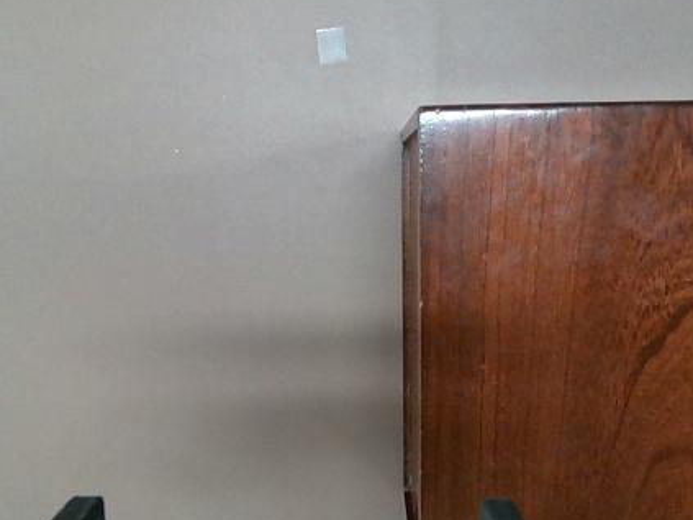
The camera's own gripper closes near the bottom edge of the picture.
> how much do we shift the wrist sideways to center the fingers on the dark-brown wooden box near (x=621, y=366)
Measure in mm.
right by 179 millimeters
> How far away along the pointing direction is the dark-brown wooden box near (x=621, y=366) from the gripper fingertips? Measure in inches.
~8.1 inches
